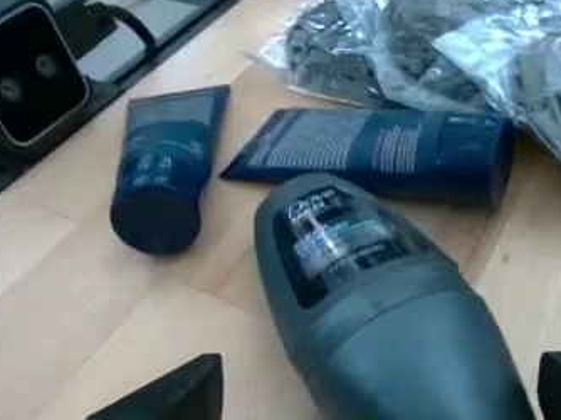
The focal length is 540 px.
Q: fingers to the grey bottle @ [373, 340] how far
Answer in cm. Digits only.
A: 0.7
